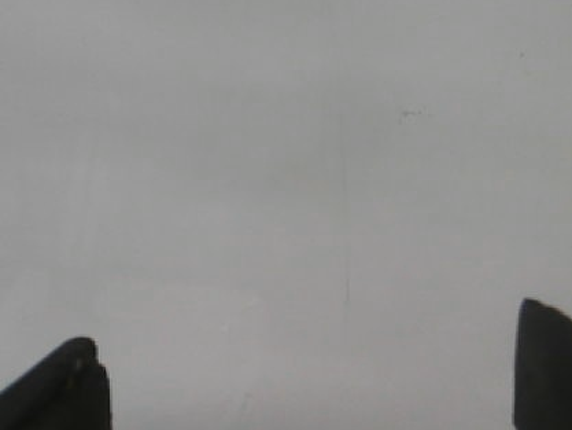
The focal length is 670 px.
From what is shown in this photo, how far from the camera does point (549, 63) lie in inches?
11.44

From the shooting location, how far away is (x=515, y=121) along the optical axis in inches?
11.87

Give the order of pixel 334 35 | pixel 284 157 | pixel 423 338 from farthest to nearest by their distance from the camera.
pixel 423 338
pixel 284 157
pixel 334 35

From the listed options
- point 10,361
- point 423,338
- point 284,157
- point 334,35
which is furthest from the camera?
point 10,361

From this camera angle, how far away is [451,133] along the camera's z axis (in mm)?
307

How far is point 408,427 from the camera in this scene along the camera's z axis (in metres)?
0.373

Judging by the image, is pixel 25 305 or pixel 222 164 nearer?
pixel 222 164

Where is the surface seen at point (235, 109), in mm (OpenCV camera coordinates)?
(-24, -49, 313)

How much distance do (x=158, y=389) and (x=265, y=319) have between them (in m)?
0.078

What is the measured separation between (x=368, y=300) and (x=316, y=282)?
2.8cm

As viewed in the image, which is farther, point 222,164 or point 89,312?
point 89,312

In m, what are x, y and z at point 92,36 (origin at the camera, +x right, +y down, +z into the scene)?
(-0.087, -0.080, 0.306)

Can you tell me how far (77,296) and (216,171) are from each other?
0.106 m

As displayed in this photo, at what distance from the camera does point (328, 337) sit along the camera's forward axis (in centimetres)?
35.6

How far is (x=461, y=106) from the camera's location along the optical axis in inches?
11.88

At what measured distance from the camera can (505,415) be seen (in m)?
0.362

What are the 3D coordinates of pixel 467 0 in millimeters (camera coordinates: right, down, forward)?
(77, -91, 285)

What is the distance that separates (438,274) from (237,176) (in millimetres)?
110

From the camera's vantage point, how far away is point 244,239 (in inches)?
13.34

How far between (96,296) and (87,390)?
0.265 m

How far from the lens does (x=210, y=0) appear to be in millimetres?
295

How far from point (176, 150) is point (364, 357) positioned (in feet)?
0.479

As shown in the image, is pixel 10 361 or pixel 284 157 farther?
pixel 10 361
